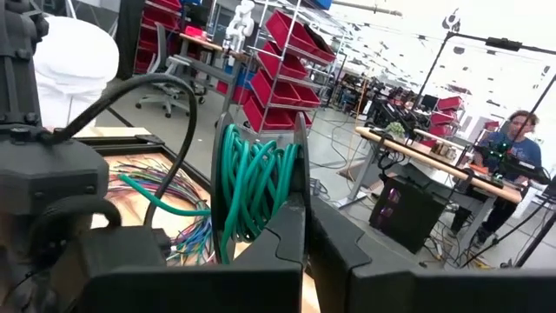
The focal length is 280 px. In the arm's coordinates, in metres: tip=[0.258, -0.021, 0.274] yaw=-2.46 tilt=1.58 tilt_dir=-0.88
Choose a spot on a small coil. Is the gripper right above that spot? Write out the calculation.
Small coil: at (254, 184)
Going straight down, the gripper lands at: (306, 205)
Error right in the image ≈ -0.021 m
Error up in the image ≈ 0.001 m
Image right, in the arm's axes = (cos(yaw), sin(yaw)) = (cos(-2.46), sin(-2.46)) = (-0.777, -0.630)
Image up, in the arm's axes = (-sin(yaw), cos(yaw)) = (0.630, -0.777)
Move = error right · image right + error up · image up = -0.021 · (-0.777, -0.630) + 0.001 · (0.630, -0.777) = (0.017, 0.012) m
Target = tip + move = (0.258, -0.021) + (0.017, 0.012) = (0.275, -0.009) m
Distance to move = √(0.017² + 0.012²) = 0.021 m
Lined up (within 0.02 m)? 0.021 ≥ 0.02, so no
